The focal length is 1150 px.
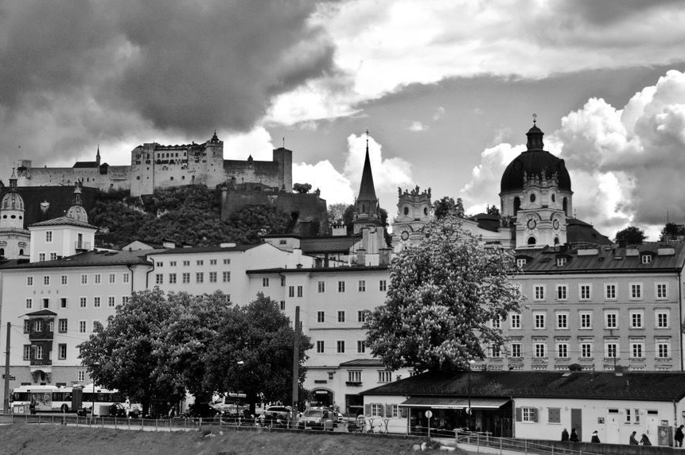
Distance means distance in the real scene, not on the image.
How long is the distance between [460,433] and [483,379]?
7889 millimetres

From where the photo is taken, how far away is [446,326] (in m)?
74.4

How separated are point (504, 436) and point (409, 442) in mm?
7673

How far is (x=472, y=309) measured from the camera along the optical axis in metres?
76.0

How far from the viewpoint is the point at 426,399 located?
69124mm

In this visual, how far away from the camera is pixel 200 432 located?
234 feet

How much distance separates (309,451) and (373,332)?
14948 millimetres

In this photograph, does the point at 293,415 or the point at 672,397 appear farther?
the point at 293,415

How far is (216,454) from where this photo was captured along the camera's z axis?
218ft

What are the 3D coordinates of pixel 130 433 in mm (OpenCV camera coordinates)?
(-13707, 13326, 74839)

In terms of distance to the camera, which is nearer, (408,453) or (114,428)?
(408,453)

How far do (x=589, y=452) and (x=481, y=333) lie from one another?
72.1ft

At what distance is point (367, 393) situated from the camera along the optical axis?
72.9m

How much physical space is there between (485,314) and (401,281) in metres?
6.01

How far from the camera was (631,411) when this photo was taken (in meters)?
61.9

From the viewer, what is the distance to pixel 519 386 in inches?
2666

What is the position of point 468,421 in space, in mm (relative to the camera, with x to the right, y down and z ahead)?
(7327, 11340, 67241)

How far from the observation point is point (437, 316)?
74.0 meters

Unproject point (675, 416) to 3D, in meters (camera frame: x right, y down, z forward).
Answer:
(17.40, 9.89, 60.32)

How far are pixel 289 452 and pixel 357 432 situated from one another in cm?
412
